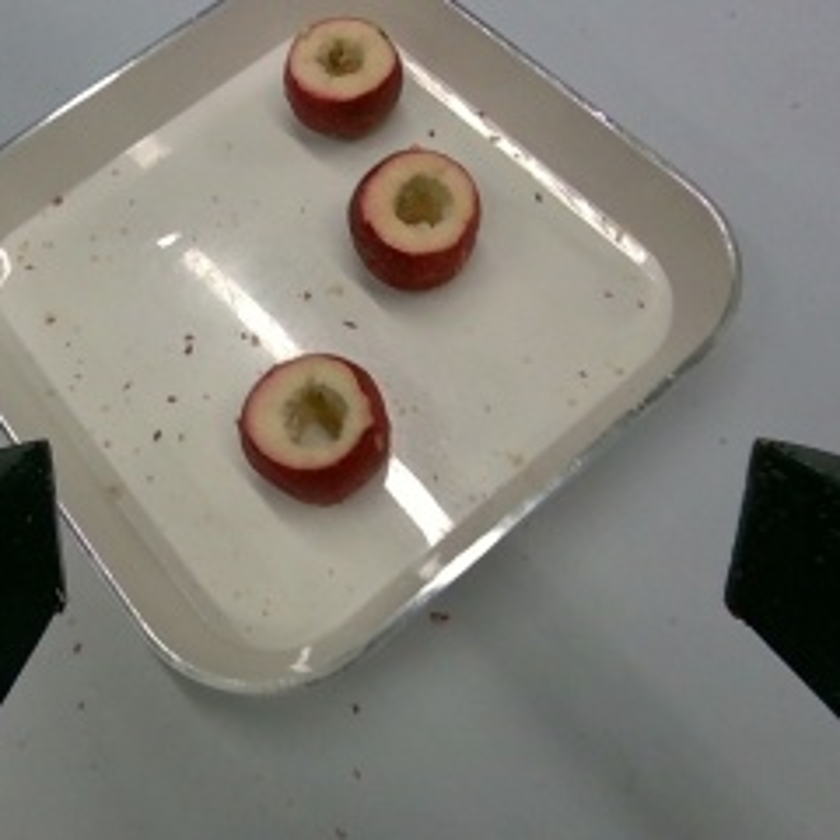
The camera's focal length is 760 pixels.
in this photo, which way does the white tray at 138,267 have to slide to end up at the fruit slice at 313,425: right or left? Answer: right
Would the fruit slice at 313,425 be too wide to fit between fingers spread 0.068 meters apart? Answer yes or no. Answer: No.
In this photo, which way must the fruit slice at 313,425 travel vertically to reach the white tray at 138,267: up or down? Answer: up
